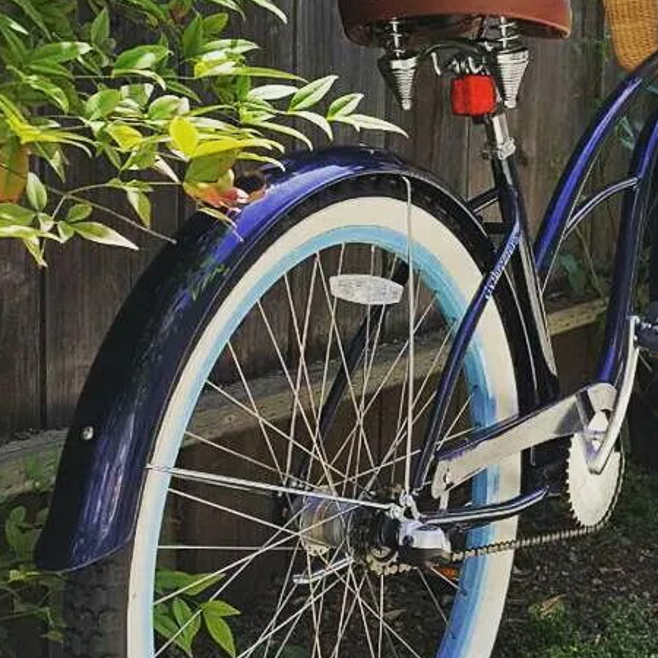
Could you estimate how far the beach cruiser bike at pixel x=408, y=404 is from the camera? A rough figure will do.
206 centimeters

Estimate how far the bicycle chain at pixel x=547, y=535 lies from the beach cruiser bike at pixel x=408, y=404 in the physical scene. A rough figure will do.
25 centimeters

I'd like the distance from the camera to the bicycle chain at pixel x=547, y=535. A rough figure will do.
217 centimeters

